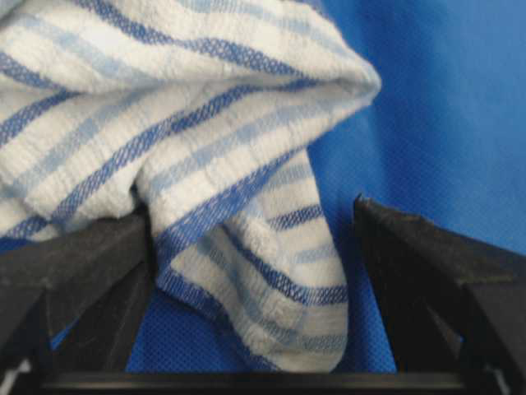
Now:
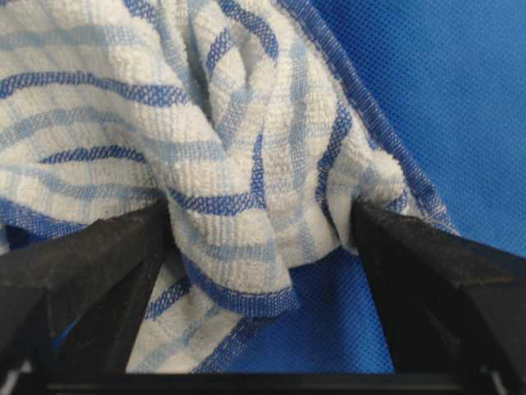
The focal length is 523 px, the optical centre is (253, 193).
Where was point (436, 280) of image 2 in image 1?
on the gripper
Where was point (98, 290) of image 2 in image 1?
on the gripper
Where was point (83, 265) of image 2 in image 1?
on the gripper
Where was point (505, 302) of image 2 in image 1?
on the gripper
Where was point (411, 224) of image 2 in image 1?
on the gripper
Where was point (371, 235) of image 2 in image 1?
on the gripper
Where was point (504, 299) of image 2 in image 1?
on the gripper
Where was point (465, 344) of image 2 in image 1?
on the gripper
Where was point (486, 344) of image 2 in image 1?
on the gripper
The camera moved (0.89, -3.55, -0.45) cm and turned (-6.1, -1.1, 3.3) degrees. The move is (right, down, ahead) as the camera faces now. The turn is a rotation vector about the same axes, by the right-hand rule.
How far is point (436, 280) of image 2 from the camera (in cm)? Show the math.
In image 1: it moves with the camera, so can't triangulate
Depth ≈ 10.0 cm
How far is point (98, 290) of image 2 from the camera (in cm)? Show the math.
In image 1: it moves with the camera, so can't triangulate
Depth ≈ 11.2 cm
